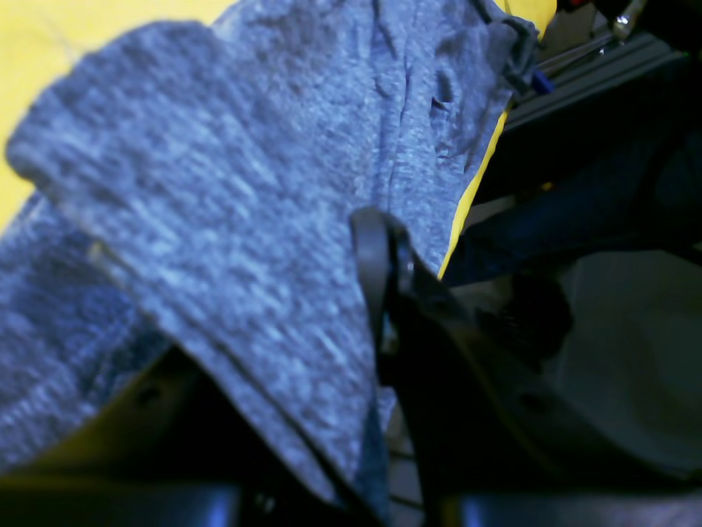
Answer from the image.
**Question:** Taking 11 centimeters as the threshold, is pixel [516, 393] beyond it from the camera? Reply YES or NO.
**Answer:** NO

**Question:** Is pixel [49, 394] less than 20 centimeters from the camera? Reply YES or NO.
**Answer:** YES

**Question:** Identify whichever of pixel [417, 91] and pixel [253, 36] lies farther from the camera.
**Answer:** pixel [417, 91]

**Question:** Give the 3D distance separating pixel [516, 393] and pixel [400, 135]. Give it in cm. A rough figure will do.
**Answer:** 17 centimeters

